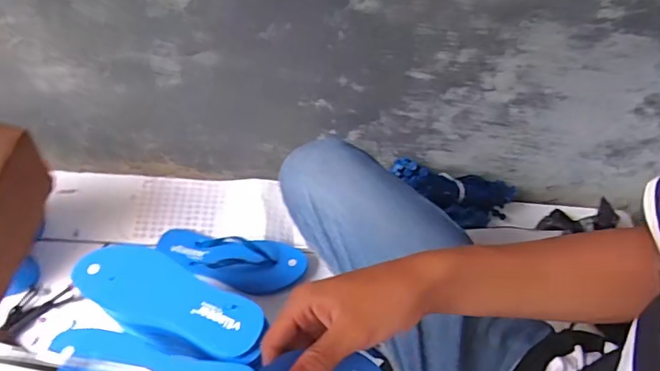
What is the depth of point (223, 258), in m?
0.771
